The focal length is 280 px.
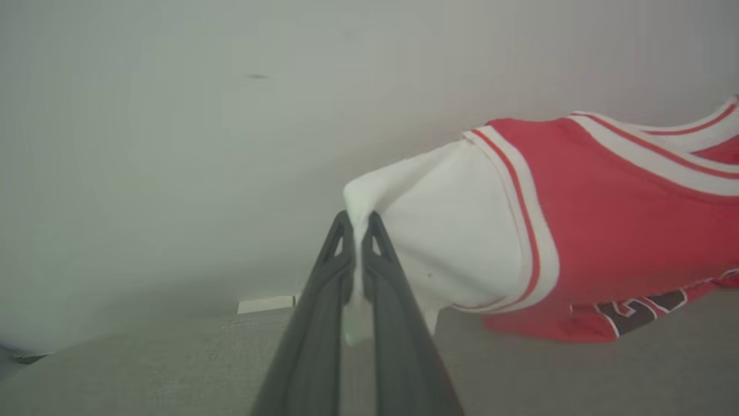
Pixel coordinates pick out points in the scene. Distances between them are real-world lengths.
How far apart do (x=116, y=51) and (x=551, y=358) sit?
1.343 feet

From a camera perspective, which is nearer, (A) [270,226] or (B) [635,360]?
(B) [635,360]

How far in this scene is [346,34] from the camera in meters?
0.209

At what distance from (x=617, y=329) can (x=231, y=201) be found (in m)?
0.383

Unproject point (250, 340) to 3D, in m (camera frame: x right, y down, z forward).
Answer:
(-0.098, 0.119, 0.233)

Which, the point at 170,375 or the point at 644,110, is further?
the point at 644,110

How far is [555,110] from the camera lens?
0.255 metres

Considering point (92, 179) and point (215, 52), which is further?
point (92, 179)

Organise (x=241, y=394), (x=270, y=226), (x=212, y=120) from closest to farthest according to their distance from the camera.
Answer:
(x=241, y=394)
(x=212, y=120)
(x=270, y=226)

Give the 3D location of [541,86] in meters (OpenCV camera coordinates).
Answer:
(0.150, -0.097, 0.239)

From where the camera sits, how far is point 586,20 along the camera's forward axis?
207 millimetres

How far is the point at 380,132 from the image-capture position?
263mm

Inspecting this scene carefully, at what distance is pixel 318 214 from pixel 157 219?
189 mm

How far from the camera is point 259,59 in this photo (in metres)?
0.217

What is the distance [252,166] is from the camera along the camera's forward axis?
0.281 metres

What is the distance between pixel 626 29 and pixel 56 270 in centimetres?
65.8

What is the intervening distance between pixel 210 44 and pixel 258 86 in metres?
0.044

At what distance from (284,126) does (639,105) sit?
0.334 metres

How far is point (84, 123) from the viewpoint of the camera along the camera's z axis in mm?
243

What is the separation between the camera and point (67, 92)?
0.737ft

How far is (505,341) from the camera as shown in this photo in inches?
8.79

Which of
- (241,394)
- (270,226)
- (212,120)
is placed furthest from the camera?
(270,226)

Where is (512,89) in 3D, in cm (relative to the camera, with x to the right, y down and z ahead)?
(12.5, -9.4, 24.0)
